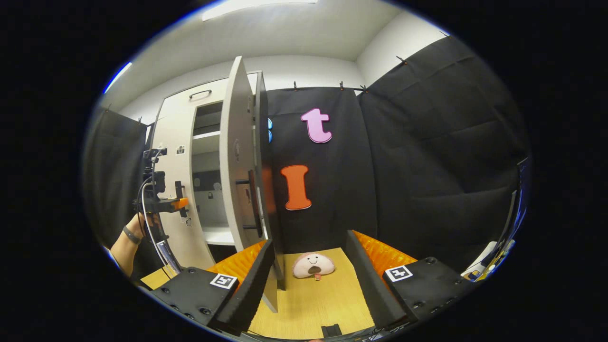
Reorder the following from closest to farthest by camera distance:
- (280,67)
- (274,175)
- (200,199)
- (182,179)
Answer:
(182,179)
(200,199)
(274,175)
(280,67)

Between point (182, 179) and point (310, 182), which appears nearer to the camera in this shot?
point (182, 179)

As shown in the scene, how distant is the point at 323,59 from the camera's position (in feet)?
5.795

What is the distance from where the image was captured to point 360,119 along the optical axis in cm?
101.2

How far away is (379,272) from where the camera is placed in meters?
0.070

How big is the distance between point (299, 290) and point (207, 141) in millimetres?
824

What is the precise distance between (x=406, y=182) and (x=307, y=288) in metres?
0.833

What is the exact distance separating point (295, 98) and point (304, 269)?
1.237 metres

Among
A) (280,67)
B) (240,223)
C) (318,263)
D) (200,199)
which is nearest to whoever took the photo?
(240,223)

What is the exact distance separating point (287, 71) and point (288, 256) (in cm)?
241.0

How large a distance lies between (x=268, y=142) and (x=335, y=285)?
86.4 cm

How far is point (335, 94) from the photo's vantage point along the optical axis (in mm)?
1047

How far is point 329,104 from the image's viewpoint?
102.6cm

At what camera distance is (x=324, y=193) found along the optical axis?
971 mm

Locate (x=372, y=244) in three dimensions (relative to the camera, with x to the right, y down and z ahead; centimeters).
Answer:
(5.8, 6.9, 11.0)

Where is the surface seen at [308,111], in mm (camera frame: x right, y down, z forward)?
(26, -509, 1000)

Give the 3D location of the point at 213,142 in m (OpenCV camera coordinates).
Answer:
(-0.374, -0.151, 0.530)

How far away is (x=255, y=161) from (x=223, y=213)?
47.0 cm

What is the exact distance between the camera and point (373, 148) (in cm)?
99.3

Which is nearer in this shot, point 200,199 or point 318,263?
point 318,263

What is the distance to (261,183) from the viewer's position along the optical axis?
0.462 metres

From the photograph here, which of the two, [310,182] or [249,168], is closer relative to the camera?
[249,168]

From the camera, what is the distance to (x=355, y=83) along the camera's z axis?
5.742 feet
